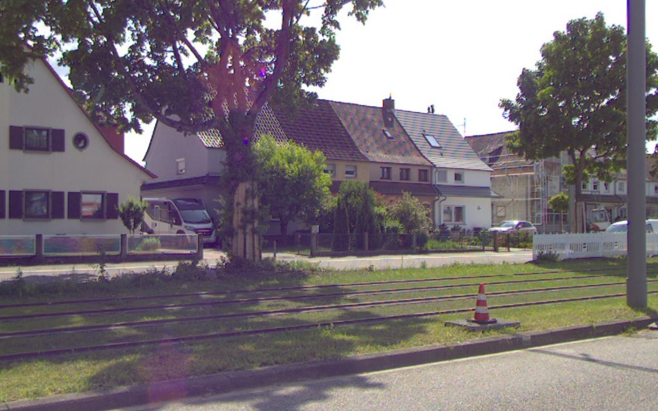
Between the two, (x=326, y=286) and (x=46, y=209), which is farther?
(x=46, y=209)

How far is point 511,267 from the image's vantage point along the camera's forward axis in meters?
20.0

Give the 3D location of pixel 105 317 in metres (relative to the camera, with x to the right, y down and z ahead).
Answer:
(-3.42, 1.65, 9.29)

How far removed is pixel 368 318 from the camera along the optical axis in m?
9.68

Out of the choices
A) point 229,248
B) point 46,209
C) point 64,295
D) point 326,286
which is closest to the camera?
point 64,295

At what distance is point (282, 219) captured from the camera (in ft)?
120

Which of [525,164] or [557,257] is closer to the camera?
[557,257]

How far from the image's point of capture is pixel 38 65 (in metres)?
26.7

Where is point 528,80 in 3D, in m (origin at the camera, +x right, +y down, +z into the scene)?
(8.22, -5.07, 28.42)

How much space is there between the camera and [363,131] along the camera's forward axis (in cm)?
4796

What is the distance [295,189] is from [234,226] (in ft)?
59.8

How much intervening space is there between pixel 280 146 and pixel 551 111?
48.4ft

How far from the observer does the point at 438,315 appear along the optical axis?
32.1 ft

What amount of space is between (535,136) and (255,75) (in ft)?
40.0

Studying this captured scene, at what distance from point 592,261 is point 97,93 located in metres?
17.7

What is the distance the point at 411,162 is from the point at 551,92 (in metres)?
21.0

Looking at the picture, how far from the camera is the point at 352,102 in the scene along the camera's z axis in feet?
164

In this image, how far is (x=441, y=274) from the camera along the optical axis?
17.8 m

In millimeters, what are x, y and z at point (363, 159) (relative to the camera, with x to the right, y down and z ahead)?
(2199, -3050, 44966)

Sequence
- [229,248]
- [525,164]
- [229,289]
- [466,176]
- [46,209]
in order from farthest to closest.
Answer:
[525,164] → [466,176] → [46,209] → [229,248] → [229,289]

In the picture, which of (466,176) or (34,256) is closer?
(34,256)

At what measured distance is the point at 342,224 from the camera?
30.5 m

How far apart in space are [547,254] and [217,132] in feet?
45.0
